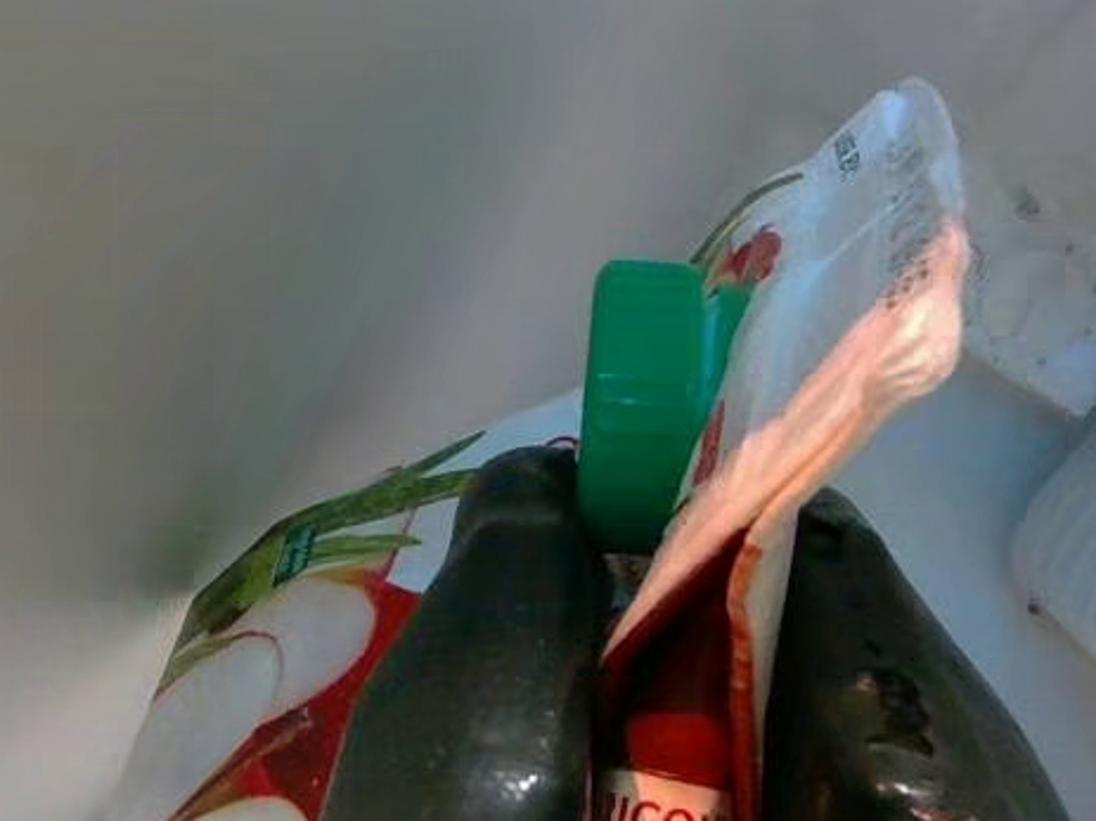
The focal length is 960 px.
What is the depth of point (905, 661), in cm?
6.1
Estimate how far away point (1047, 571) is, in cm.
27.6
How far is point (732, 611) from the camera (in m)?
0.063
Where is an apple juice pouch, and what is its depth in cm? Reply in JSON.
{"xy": [765, 531], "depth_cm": 6.3}
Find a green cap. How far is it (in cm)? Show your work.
Pixel: (642, 398)
Edge pixels: (584, 382), (703, 423)
Size in pixels = √((703 − 584)² + (423 − 382)²) = 126 px
Real size ≈ 1.0 cm
Distance from the camera = focal length × real size / size in pixels = 960 × 1.0 / 126 = 7.6 cm
